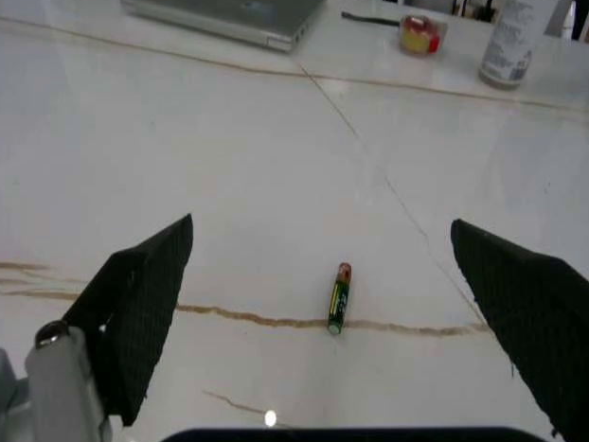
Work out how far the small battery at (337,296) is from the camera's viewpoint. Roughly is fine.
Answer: 0.22 m
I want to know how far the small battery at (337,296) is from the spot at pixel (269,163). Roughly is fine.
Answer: 0.14 m
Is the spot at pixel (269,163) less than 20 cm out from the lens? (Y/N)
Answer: N
